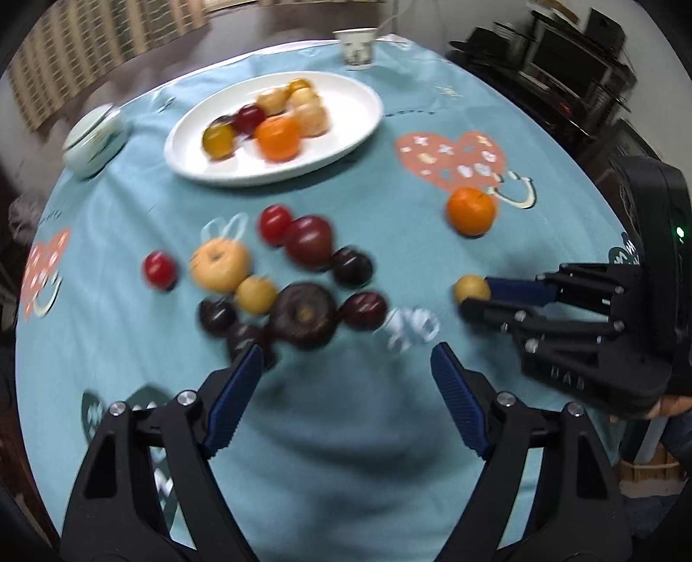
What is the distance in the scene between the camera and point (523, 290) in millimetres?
154

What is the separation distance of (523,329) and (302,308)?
0.431 feet

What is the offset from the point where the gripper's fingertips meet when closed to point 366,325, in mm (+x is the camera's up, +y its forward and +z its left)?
(3, 33, -13)

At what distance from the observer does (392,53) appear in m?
0.42

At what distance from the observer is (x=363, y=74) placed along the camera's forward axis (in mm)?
362

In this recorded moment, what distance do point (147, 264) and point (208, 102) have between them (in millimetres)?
260

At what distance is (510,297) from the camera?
16.4cm

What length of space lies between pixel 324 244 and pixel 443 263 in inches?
3.84

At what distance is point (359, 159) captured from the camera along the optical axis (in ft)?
0.83

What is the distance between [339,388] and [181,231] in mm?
193

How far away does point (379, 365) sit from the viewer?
167 mm

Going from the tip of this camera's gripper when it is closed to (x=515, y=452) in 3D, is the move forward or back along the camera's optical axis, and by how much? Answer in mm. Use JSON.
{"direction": "back", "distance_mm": 84}

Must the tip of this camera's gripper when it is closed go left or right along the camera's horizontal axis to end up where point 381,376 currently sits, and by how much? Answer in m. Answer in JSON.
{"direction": "right", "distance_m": 0.023}

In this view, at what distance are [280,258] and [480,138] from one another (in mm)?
293

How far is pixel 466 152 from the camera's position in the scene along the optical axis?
268mm

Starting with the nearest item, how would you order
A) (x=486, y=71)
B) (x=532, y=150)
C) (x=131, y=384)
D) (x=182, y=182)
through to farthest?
(x=131, y=384) → (x=182, y=182) → (x=532, y=150) → (x=486, y=71)

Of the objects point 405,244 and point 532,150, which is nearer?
point 405,244

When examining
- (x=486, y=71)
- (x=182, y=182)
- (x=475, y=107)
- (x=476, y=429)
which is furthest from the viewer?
(x=486, y=71)

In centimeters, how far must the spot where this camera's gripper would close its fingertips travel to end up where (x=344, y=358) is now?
4.4

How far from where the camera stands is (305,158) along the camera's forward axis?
24.5 cm

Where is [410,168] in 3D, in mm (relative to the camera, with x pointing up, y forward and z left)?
(107, 249, -65)

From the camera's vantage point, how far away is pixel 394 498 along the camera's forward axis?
0.12m

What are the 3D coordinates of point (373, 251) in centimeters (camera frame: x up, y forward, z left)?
(1.8, 20.6, -2.1)

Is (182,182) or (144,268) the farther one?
(182,182)

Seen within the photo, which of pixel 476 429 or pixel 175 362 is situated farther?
pixel 175 362

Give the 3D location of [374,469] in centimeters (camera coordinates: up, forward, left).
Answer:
(-12.2, 13.3, -1.8)

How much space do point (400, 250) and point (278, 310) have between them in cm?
10.5
